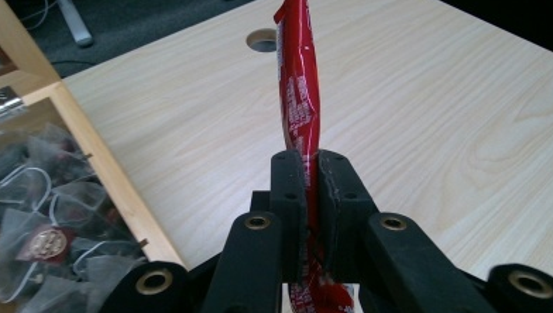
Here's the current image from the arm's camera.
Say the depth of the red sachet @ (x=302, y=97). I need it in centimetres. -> Approx. 10.5 cm
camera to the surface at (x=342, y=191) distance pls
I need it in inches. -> Approx. 3.2 in
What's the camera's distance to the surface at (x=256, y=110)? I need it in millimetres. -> Approx. 305 mm
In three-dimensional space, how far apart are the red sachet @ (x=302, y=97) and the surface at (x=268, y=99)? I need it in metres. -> Approx. 0.215 m
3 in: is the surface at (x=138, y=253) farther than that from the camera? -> Yes
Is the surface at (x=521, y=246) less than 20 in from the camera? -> Yes
